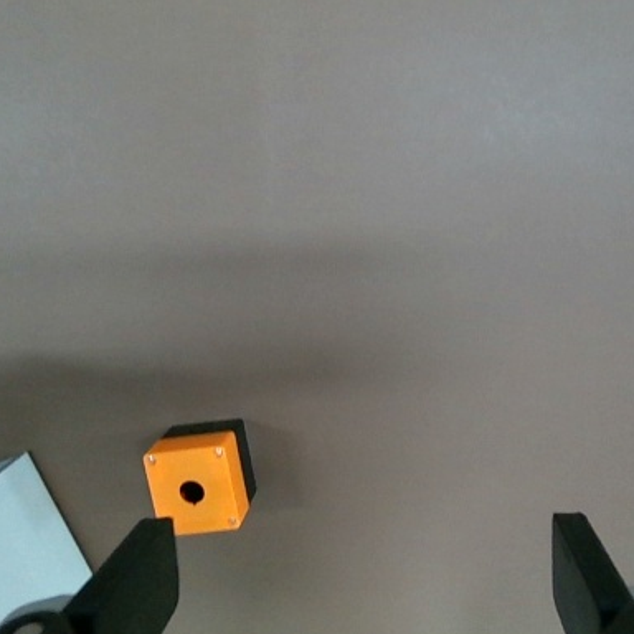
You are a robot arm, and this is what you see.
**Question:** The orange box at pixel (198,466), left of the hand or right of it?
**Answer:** left

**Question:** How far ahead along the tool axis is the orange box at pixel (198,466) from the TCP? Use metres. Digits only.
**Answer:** 0.368

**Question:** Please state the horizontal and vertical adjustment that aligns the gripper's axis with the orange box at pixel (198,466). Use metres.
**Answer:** left: 0.163, down: 0.133

